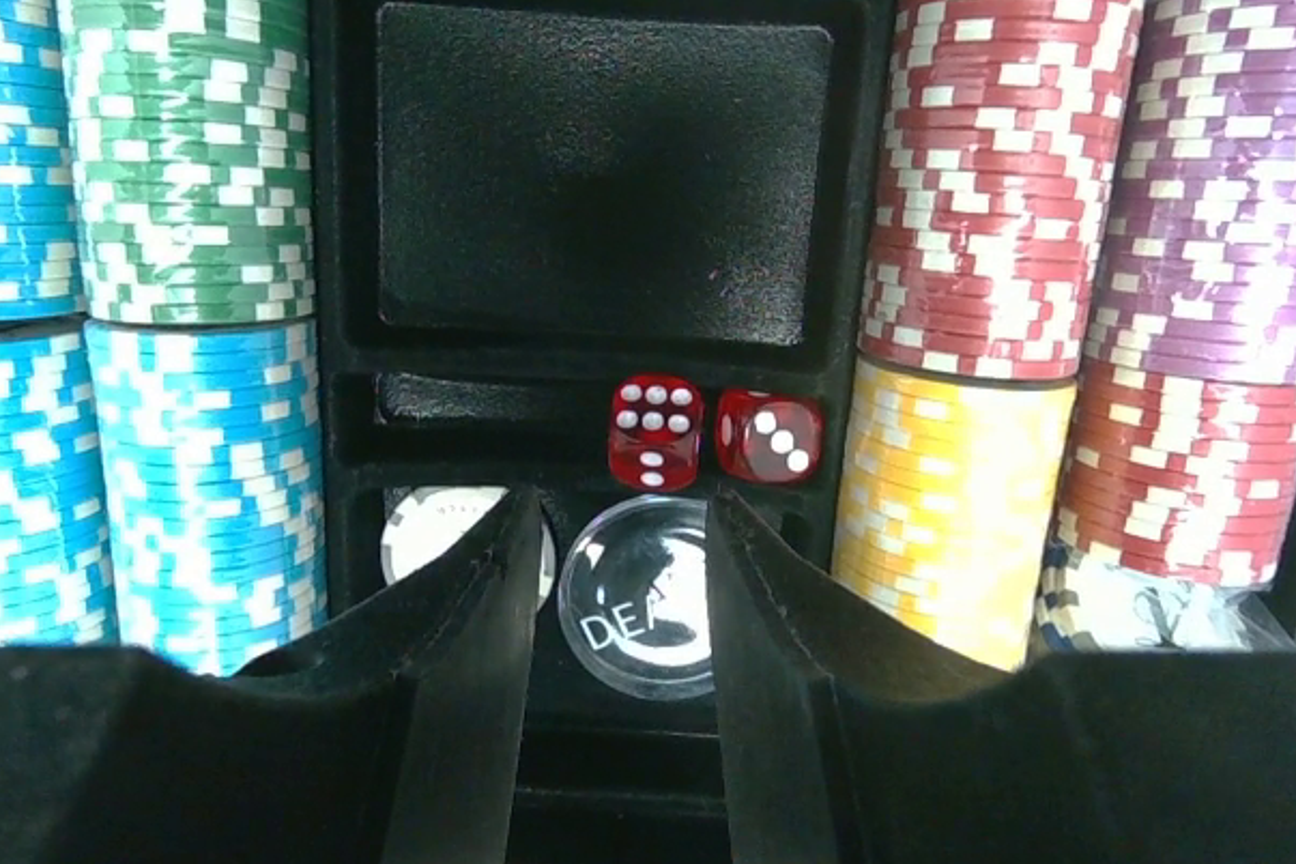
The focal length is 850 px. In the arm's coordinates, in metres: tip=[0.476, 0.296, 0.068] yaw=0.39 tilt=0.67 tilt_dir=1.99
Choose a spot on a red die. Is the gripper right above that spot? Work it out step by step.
Red die: at (658, 409)
Where the gripper would land: (622, 478)
Offset right in the image: about 0.007 m
Offset up in the image: about 0.014 m
Image right, in the arm's axes = (cos(yaw), sin(yaw)) = (cos(0.39), sin(0.39)) = (0.925, 0.380)
Image up, in the arm's axes = (-sin(yaw), cos(yaw)) = (-0.380, 0.925)
Move = offset right * image right + offset up * image up = 0.007 * (0.925, 0.380) + 0.014 * (-0.380, 0.925) = (0.001, 0.016) m
Goal = tip + move = (0.476, 0.296) + (0.001, 0.016) = (0.477, 0.312) m
Length of the move = sqrt(0.001^2 + 0.016^2) = 0.016 m
Lined up (within 0.02 m)? 0.016 < 0.02, so yes
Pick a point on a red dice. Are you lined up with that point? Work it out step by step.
Red dice: at (768, 437)
Where the gripper would land: (622, 478)
Offset right in the image: about 0.028 m
Offset up in the image: about 0.009 m
Image right, in the arm's axes = (cos(yaw), sin(yaw)) = (cos(0.39), sin(0.39)) = (0.925, 0.380)
Image up, in the arm's axes = (-sin(yaw), cos(yaw)) = (-0.380, 0.925)
Move = offset right * image right + offset up * image up = 0.028 * (0.925, 0.380) + 0.009 * (-0.380, 0.925) = (0.022, 0.019) m
Goal = tip + move = (0.476, 0.296) + (0.022, 0.019) = (0.498, 0.315) m
Length of the move = sqrt(0.022^2 + 0.019^2) = 0.029 m
Lined up (within 0.02 m)? 0.029 >= 0.02, so no
